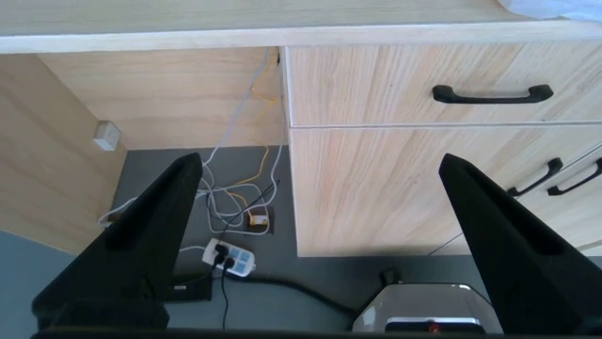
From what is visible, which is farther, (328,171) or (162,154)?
(162,154)

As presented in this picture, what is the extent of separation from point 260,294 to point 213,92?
2.124ft

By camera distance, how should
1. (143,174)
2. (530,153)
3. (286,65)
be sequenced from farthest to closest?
(143,174) > (530,153) > (286,65)

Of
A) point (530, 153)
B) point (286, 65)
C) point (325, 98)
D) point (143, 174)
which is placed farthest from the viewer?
point (143, 174)

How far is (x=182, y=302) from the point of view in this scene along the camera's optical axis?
992 mm

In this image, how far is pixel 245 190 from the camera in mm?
1131

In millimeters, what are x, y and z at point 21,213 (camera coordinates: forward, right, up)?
(806, -707, -106)

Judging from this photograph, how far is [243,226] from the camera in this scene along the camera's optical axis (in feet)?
3.551

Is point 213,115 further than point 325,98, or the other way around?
point 213,115

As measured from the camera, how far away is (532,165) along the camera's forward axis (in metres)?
0.501

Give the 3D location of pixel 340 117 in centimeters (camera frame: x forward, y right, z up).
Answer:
(38.1, 5.0, 6.6)

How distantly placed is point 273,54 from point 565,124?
0.660m

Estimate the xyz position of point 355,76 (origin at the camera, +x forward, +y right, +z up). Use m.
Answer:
(0.321, 0.057, 0.097)

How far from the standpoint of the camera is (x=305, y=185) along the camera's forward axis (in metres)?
0.545

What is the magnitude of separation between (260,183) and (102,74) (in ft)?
1.896

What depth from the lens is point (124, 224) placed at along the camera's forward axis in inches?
3.49

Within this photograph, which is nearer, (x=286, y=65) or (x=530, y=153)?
(x=286, y=65)

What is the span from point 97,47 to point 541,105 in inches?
18.71

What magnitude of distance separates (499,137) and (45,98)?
42.56 inches

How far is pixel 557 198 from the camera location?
61.7 centimetres

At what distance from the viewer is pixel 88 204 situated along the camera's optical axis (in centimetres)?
102.4

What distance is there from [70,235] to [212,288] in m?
0.453

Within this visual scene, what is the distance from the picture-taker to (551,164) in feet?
1.601
